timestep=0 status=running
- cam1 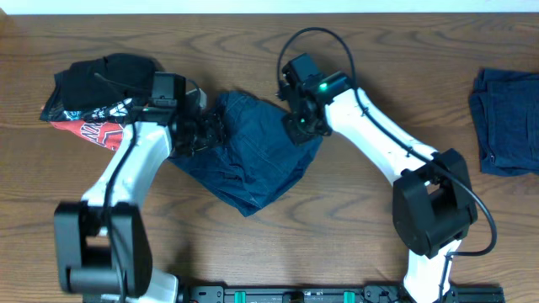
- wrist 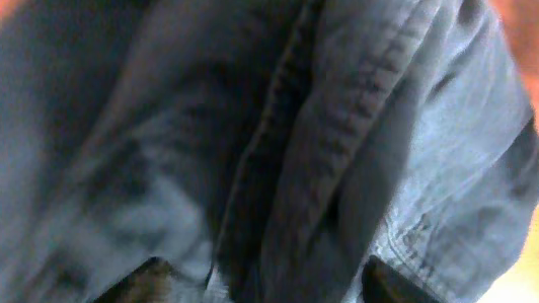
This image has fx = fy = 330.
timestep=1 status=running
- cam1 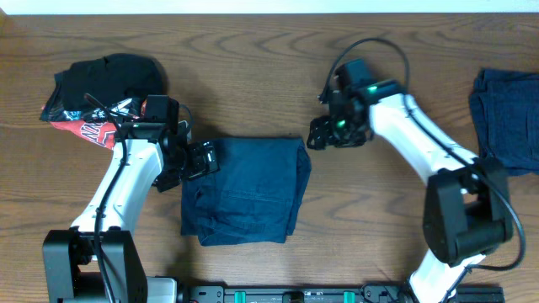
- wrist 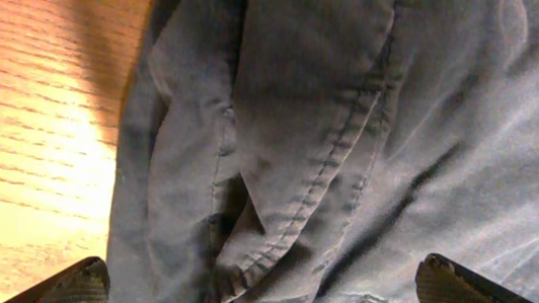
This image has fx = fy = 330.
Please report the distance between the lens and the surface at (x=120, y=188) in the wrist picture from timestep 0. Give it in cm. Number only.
13.3
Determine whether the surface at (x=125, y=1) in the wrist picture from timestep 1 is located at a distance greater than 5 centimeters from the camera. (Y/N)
Y.
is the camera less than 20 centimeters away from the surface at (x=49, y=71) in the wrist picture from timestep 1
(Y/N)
Y.
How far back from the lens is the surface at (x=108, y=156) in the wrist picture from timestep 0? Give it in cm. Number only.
13.3
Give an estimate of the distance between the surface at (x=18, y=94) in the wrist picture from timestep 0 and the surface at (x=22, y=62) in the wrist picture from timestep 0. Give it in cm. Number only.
1.3
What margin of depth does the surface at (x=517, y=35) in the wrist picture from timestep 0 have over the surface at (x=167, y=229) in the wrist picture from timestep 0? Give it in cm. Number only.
10.2
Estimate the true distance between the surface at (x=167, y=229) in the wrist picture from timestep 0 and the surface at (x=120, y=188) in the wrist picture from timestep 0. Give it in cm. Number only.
2.6
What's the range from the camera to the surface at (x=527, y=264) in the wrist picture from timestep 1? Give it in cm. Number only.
18.3
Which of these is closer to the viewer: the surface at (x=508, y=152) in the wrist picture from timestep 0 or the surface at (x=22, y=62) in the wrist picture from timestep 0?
surface at (x=22, y=62) in the wrist picture from timestep 0
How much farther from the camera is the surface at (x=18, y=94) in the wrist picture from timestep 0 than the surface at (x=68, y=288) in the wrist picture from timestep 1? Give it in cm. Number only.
5.0
